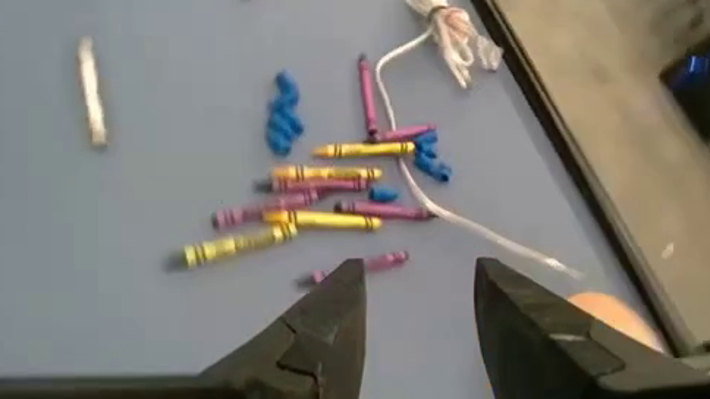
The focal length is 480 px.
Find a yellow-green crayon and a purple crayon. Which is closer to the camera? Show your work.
Yellow-green crayon: at (198, 254), depth ≈ 30.6 cm
Purple crayon: at (388, 261), depth ≈ 36.5 cm
Compare the depths: 30.6 < 36.5
Answer: yellow-green crayon
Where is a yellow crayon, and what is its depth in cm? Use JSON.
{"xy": [307, 219], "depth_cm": 35.0}
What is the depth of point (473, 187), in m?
0.443
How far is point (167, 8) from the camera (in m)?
0.388
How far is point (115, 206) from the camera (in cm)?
30.3
